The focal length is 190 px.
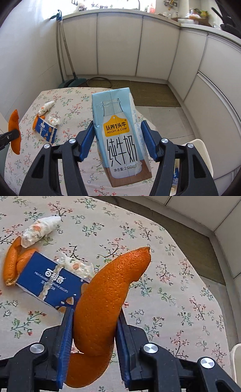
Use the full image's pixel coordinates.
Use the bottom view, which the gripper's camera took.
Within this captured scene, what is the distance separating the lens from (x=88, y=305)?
4.19 inches

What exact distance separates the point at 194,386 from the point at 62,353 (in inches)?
2.31

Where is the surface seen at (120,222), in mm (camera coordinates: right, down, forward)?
(1, -155, 393)

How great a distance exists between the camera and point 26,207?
1.028 feet

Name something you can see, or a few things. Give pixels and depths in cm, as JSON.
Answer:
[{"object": "blue snack box", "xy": [52, 282], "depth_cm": 24.4}, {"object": "long curled orange peel", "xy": [104, 299], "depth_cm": 10.6}]

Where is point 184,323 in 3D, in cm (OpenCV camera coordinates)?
(12.4, 5.9, 34.9)

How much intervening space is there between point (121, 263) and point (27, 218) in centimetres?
28.2

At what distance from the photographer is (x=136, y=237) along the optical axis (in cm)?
39.8

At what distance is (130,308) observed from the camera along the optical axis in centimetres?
31.5

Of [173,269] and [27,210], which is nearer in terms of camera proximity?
[27,210]

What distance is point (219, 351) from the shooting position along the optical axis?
355mm

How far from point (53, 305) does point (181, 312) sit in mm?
243

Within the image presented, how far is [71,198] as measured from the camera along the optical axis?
14.37 inches

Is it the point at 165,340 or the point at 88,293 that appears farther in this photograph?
the point at 165,340

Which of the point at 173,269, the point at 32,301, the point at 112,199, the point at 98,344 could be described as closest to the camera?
the point at 98,344

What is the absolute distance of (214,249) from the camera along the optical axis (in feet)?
3.71

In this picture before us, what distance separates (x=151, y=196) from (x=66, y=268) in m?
0.84

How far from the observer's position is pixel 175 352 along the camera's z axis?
30.9 cm
